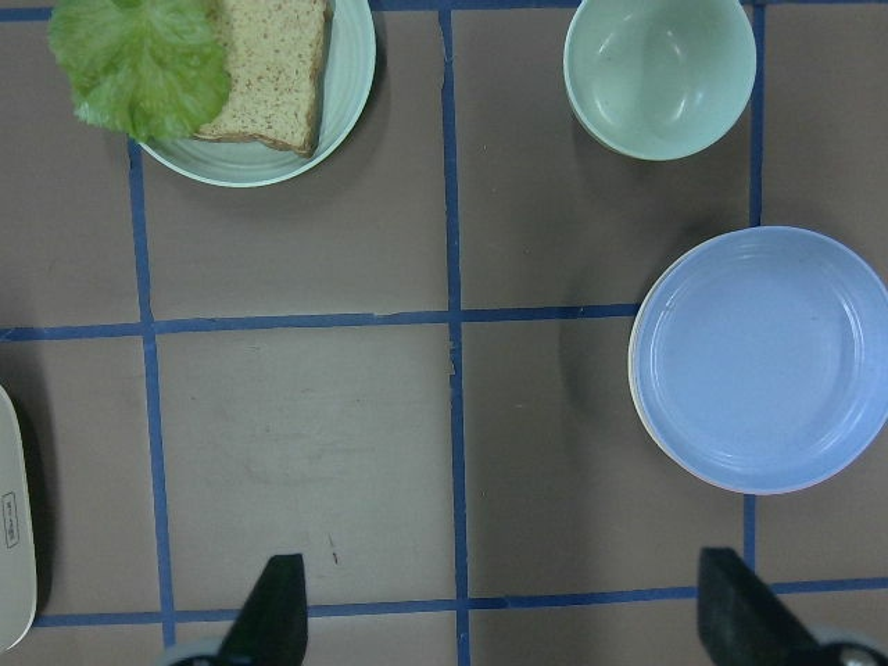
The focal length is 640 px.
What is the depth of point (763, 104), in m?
0.504
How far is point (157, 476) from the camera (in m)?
0.515
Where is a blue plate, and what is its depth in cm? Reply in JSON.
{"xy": [759, 340], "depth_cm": 51.0}
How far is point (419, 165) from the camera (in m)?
0.500
